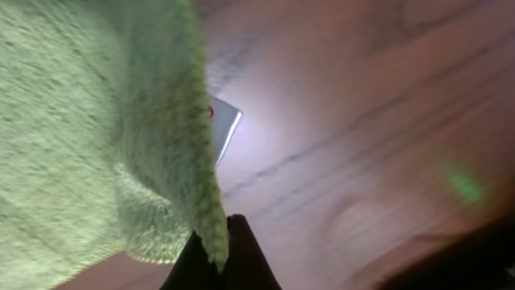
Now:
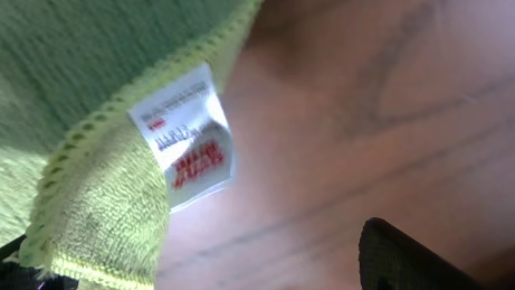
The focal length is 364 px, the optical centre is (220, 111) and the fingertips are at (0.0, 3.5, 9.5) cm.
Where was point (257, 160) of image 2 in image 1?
[288, 84]
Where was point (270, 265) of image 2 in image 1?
[325, 179]
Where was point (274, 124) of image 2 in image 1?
[300, 49]
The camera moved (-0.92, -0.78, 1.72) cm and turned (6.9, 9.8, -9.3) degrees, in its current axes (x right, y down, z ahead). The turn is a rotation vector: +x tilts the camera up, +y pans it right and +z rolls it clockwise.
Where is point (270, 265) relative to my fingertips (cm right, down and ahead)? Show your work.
In image 1: (325, 179)
Lens distortion: small
Without the rotation = (325, 179) rotated by (-6.9, -9.8, 9.3) degrees = (247, 234)
Parallax in y = 234 - 265 = -31 px
Pixels from centre = 234 - 111 = 123 px
Depth = (focal length × move down - pixels from centre × move ahead) / parallax = (364 × (-0.78) - 123 × 1.72) / (-31) = (-283.92 - 211.56) / (-31) = -495.48 / (-31) = 16.0 cm
Right of the camera = (x - centre x) × depth / focal length = (270 - 220) × 16.0 / 364 = 2.2 cm
Down from the camera = (y - centre y) × depth / focal length = (265 - 111) × 16.0 / 364 = 6.8 cm
From the fingertips = (right, down, depth) - fingertips = (2.2, 6.8, 16.0) - (0.0, 3.5, 9.5) = (2.2, 3.3, 6.5) cm
Between the fingers? no
